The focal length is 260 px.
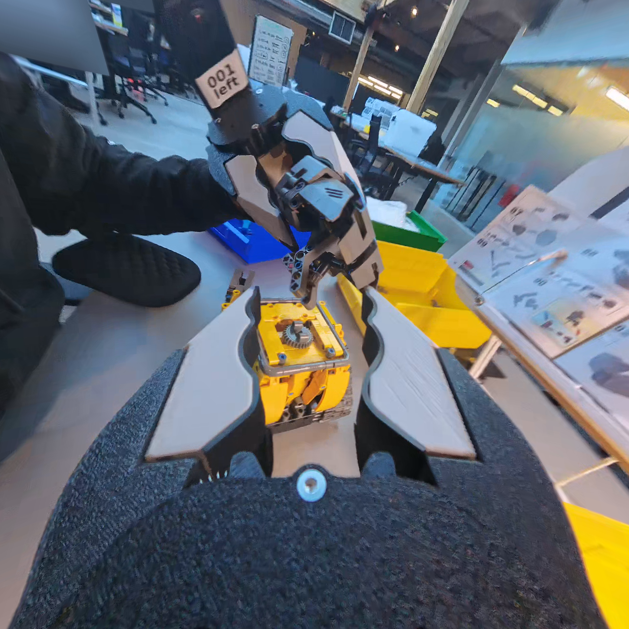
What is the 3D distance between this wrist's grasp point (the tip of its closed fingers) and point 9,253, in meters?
0.308

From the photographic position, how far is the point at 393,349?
91mm

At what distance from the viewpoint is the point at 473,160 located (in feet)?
16.275

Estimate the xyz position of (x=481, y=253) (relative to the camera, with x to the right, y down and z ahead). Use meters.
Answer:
(0.220, -0.081, 0.349)

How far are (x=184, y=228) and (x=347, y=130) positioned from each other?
5.595m

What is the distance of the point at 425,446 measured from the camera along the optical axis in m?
0.062

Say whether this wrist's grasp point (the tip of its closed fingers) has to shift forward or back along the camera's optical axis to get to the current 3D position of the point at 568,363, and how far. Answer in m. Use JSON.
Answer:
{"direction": "forward", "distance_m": 0.087}

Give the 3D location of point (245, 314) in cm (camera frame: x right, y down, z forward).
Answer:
(-2.8, 0.0, 10.9)

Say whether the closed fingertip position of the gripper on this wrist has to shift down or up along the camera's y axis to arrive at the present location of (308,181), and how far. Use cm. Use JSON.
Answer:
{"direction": "up", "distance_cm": 6.3}

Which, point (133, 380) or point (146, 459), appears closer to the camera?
point (146, 459)

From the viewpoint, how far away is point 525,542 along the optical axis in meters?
0.047

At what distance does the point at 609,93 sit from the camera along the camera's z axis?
3562mm

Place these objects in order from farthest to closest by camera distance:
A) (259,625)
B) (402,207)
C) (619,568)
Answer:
(402,207) > (619,568) > (259,625)

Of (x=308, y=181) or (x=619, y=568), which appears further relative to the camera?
(x=619, y=568)

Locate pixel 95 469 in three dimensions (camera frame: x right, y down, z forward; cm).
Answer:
(-4.8, 3.4, 5.8)

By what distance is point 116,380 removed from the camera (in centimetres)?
27.8

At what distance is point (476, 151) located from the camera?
193.66 inches

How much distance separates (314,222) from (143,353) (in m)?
0.269

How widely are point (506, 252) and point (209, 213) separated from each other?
1.246 feet

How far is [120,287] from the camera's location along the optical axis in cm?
35.5

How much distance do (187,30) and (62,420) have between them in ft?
1.063

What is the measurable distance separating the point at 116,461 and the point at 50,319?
0.335m

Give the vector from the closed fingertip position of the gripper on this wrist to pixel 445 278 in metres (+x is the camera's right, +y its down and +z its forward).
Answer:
(0.313, -0.071, 0.480)

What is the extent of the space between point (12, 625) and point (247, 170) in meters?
0.305

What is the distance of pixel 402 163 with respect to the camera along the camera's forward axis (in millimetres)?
3355

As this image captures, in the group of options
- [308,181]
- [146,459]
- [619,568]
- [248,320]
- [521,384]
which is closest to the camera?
[146,459]

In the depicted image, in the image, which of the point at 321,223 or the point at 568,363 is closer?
the point at 321,223
